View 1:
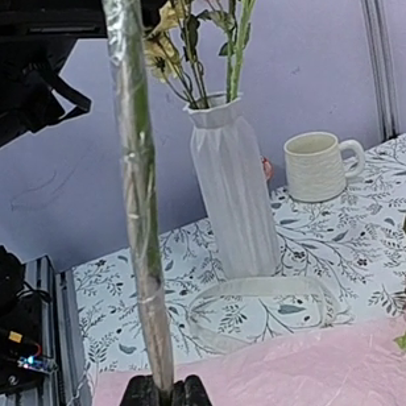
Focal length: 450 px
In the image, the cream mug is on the right.
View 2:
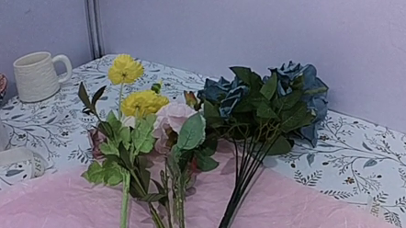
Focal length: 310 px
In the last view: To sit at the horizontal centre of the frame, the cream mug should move right.
